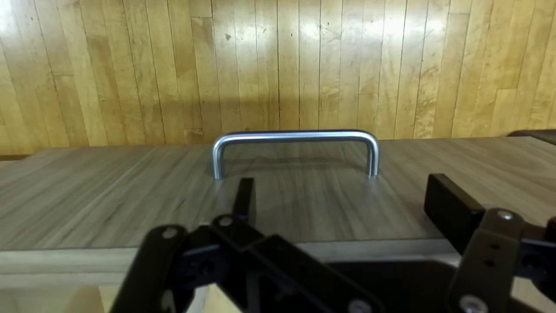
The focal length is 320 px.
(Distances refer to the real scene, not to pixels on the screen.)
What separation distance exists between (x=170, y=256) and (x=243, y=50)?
508 mm

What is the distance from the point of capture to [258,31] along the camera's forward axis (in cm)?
54.5

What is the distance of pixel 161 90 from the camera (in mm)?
583

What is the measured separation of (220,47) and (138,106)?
192 mm

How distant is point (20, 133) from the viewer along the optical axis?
0.613m

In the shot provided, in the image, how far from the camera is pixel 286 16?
1.758 ft

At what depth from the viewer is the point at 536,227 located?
4.68 inches

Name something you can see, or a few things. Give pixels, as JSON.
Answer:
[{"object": "handle", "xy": [295, 137]}]

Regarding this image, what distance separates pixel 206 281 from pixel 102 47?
0.580 meters

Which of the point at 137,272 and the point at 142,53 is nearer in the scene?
the point at 137,272

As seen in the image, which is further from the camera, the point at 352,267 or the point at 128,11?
the point at 128,11

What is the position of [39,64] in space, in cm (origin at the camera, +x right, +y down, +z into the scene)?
(-43.3, -16.6, 57.4)

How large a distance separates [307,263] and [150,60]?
57.1 cm

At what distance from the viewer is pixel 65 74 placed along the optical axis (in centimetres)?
58.1

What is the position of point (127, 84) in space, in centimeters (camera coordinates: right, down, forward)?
(-27.8, -13.2, 58.2)

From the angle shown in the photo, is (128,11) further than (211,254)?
Yes

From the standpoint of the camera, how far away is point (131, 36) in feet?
1.820

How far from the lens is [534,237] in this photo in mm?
113
